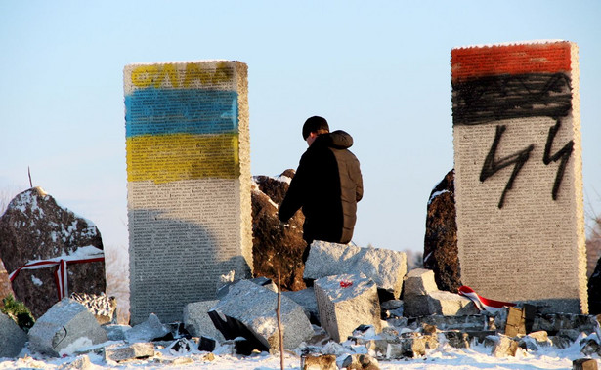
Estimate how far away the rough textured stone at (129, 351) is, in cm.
1470.3
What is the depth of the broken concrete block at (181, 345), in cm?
1561.7
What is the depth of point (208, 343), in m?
15.469
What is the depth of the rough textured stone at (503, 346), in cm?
1428.9
